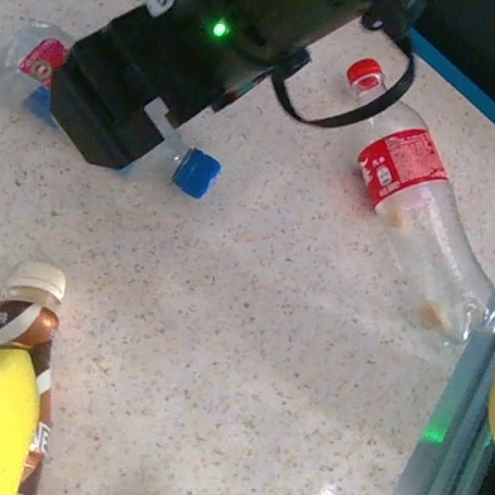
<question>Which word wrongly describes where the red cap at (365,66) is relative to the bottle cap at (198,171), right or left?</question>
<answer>left</answer>
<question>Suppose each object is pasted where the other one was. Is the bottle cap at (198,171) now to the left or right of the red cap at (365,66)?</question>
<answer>right</answer>
